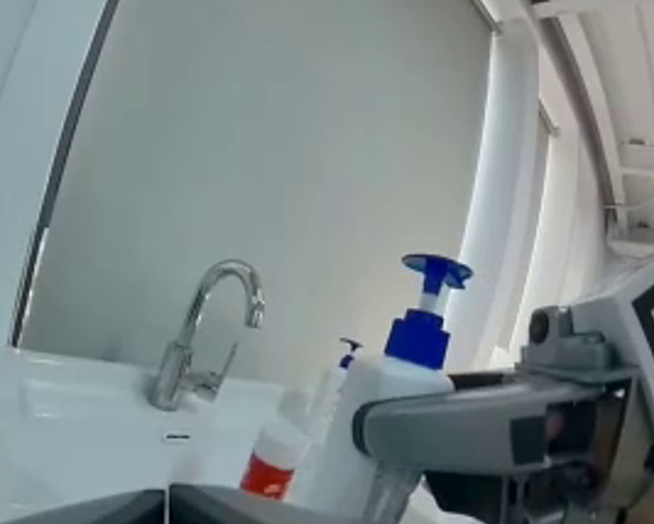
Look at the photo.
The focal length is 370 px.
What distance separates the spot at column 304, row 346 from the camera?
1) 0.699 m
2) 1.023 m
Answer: 2) 1.023 m
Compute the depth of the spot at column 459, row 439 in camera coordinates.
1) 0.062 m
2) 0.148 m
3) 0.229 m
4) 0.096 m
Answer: 2) 0.148 m
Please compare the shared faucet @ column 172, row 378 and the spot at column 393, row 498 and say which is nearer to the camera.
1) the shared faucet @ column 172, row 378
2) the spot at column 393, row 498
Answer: 2) the spot at column 393, row 498
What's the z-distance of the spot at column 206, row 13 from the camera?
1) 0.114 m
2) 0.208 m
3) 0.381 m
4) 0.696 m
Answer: 4) 0.696 m
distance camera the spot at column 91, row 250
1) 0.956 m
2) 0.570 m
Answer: 2) 0.570 m
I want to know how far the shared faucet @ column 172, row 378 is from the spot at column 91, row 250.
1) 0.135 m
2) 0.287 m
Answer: 2) 0.287 m
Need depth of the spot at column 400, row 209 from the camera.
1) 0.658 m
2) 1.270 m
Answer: 2) 1.270 m
